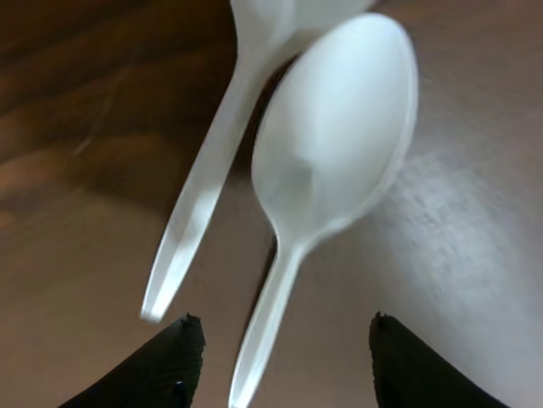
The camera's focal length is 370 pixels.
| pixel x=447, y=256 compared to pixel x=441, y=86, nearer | pixel x=441, y=86 |
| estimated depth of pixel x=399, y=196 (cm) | 11.3 |
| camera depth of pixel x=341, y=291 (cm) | 13.3 |
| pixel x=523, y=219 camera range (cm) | 11.7 |
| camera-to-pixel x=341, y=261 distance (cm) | 12.6 |
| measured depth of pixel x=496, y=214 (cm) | 11.6 |
